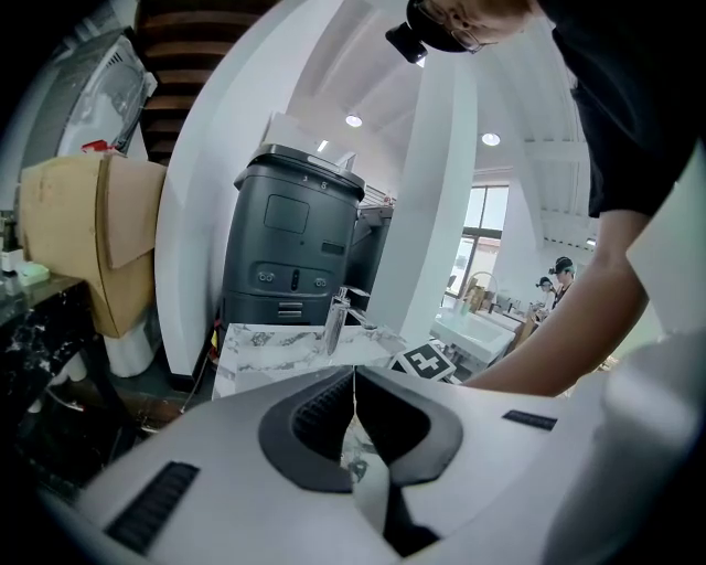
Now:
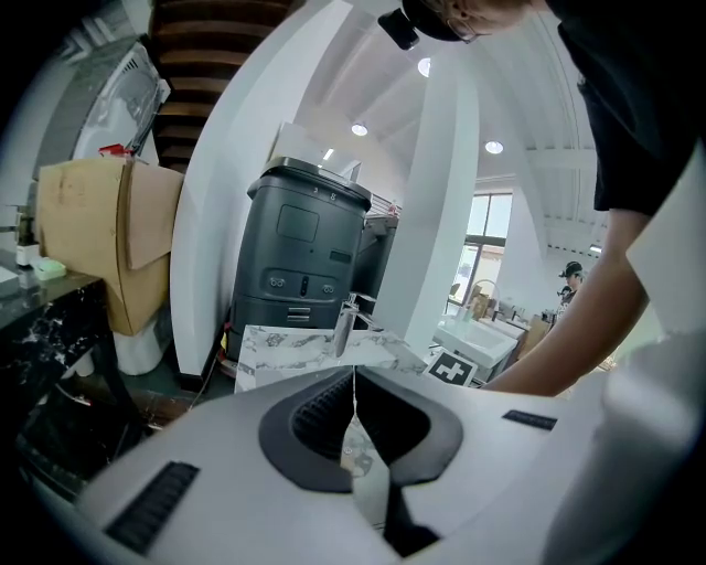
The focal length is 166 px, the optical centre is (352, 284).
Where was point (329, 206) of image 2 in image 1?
[320, 196]
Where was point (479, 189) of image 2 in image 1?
[476, 181]
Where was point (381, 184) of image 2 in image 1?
[376, 176]
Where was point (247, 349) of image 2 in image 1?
[229, 350]
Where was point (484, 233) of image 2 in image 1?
[480, 225]
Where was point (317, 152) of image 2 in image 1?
[310, 144]
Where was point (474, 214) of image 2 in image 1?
[471, 206]
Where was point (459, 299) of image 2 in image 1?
[455, 291]
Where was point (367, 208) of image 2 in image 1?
[361, 197]
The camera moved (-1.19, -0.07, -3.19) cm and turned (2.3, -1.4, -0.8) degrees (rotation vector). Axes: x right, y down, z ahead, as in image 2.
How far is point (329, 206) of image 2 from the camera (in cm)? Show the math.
Same point in image 1: (320, 196)
Lens distortion: too large to triangulate
Depth by eye ≈ 66.2 cm
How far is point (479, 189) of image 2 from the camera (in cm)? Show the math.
Same point in image 1: (476, 181)
Lens distortion: too large to triangulate
Depth by eye ≈ 429.9 cm
